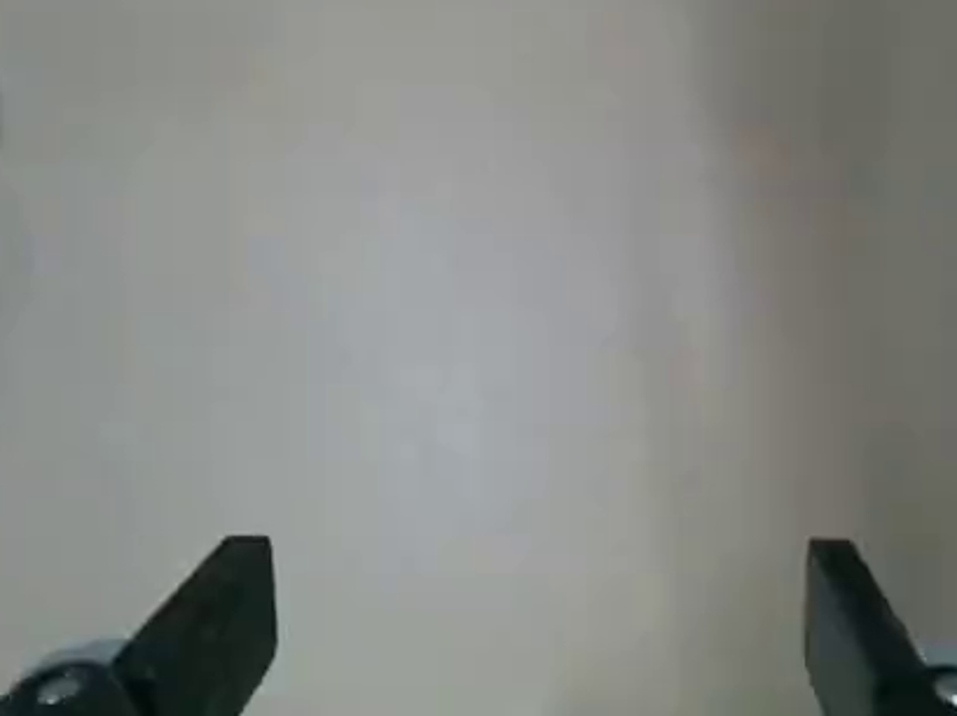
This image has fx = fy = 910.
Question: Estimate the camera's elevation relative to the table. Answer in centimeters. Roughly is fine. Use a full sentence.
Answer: The camera is 62 cm above the table.

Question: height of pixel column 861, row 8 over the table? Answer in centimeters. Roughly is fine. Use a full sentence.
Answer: Measured up from the table, pixel column 861, row 8 is at 0 cm.

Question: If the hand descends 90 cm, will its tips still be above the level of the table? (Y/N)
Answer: N

